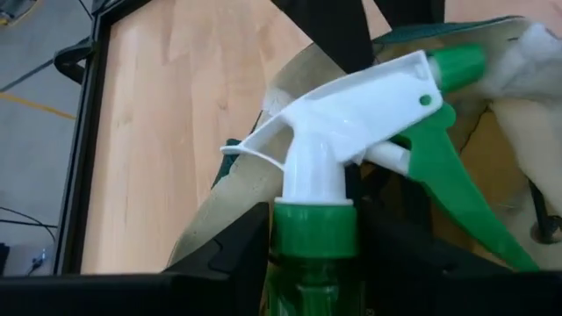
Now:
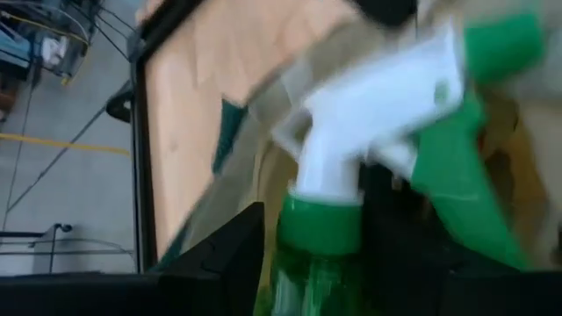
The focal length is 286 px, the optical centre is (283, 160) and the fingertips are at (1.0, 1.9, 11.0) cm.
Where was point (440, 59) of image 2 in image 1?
[418, 73]
